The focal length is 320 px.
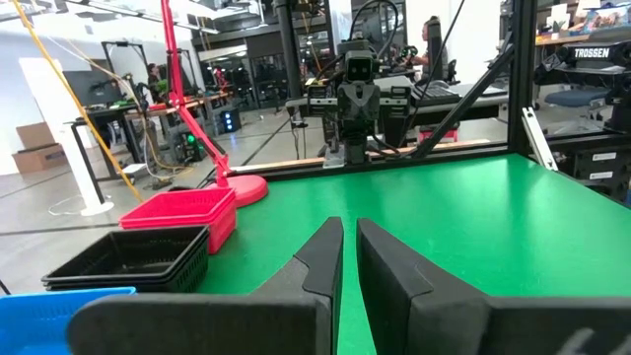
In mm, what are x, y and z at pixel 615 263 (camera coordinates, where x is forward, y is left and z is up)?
(334, -315, -88)

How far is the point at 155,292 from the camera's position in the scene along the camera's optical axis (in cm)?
34.4

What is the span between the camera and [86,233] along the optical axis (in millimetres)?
2769

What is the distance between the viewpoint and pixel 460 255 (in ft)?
1.282

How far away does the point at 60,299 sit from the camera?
1.027 ft

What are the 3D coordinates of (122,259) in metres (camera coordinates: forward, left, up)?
(0.464, 0.286, -0.116)

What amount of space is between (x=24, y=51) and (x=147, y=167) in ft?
8.730

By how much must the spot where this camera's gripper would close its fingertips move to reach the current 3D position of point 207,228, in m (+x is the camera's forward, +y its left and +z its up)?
(0.322, 0.160, -0.045)

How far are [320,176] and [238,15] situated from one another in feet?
14.718

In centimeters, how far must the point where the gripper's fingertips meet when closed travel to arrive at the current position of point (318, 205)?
49.4

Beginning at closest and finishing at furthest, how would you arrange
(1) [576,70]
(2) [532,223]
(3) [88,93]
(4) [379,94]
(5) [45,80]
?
(2) [532,223], (4) [379,94], (1) [576,70], (5) [45,80], (3) [88,93]

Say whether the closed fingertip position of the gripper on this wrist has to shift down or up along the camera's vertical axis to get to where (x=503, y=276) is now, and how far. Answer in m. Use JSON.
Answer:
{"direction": "down", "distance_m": 0.085}

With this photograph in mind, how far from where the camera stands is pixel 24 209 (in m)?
3.681

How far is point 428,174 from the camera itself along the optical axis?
0.664 metres

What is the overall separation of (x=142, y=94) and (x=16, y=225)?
1.919 metres

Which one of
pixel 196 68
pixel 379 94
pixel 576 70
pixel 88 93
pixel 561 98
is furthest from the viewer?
pixel 196 68

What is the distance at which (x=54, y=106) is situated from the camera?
343.2 centimetres

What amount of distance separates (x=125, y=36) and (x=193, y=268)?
5391 mm

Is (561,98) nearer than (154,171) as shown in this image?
Yes

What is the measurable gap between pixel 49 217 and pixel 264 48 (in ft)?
10.707

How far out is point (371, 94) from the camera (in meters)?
0.548

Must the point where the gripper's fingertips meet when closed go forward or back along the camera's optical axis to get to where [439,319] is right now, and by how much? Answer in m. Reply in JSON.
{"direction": "back", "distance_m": 0.062}

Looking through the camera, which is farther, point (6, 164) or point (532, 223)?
point (6, 164)

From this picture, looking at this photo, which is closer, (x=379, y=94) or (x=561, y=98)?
(x=379, y=94)

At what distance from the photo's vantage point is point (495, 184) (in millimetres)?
566

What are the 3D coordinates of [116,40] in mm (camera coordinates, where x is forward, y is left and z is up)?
(4490, 2860, 1989)

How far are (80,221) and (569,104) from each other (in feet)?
15.977
